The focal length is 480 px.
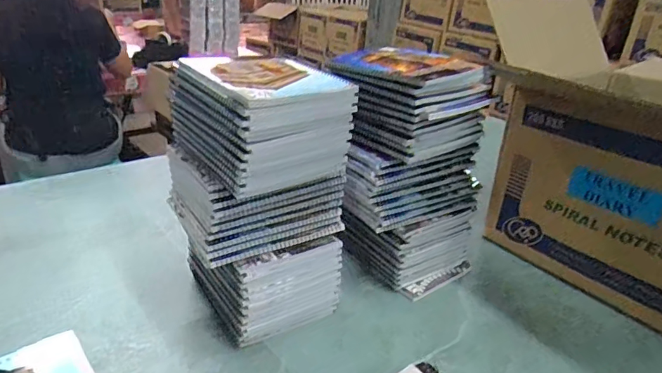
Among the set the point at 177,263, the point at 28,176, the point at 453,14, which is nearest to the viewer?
the point at 177,263

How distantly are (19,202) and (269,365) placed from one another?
27.51 inches

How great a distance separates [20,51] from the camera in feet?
5.514

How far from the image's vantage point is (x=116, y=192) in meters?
1.031

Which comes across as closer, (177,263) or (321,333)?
(321,333)

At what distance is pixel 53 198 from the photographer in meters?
1.001

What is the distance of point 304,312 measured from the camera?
2.209 ft

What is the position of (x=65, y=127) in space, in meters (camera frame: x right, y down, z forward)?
(-0.962, -0.213, 1.733)

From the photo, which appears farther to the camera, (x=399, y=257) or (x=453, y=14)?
(x=453, y=14)

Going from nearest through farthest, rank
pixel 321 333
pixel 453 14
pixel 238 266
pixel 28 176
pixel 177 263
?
pixel 238 266 → pixel 321 333 → pixel 177 263 → pixel 28 176 → pixel 453 14

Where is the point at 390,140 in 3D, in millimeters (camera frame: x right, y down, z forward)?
(83, -64, 669)

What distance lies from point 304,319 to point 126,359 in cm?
23.7

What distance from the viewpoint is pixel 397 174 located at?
0.690 metres

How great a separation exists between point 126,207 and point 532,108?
80.9 cm

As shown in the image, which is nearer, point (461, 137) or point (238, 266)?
point (238, 266)

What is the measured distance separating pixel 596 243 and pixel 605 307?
0.340 feet

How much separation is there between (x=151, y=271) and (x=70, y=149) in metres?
1.196

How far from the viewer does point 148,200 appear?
100.9 cm

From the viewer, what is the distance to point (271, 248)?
0.637 meters

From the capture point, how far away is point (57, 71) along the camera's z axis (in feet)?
5.500

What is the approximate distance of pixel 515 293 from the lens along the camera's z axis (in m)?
0.809

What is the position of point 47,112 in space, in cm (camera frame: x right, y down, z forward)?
(-101.5, -26.4, 170.9)

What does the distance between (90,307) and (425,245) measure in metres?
0.514
